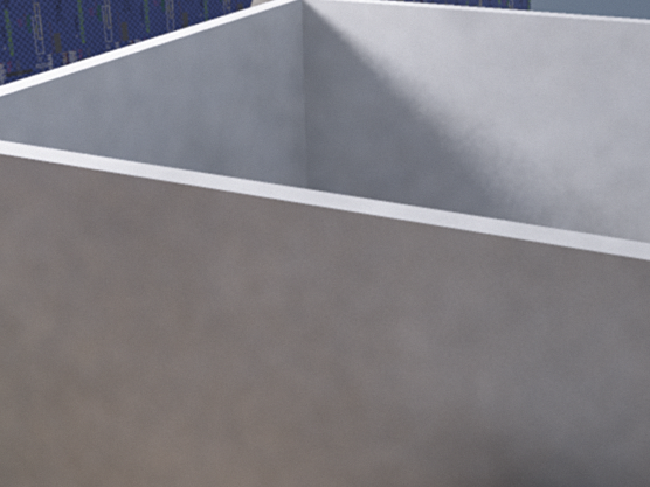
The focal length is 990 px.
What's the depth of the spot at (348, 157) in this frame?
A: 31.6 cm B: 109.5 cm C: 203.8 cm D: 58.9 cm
D: 58.9 cm

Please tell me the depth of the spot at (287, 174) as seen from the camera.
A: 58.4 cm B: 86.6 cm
A: 58.4 cm

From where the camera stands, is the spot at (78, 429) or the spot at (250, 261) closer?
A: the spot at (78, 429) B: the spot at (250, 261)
B: the spot at (250, 261)

